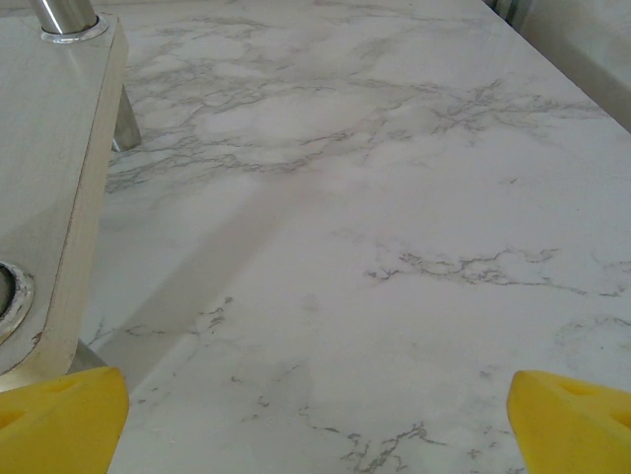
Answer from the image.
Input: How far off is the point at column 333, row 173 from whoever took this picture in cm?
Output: It's about 22.5 centimetres away.
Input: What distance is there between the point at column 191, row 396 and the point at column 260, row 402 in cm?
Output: Roughly 2.6 centimetres.
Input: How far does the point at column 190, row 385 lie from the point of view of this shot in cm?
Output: About 14.8 centimetres from the camera.
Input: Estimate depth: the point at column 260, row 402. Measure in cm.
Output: Its depth is about 14.4 centimetres.
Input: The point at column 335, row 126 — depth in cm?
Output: Close to 25.3 centimetres.
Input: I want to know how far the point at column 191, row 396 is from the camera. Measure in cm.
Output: 14.5 centimetres.
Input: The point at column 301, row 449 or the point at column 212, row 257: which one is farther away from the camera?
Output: Probably the point at column 212, row 257.
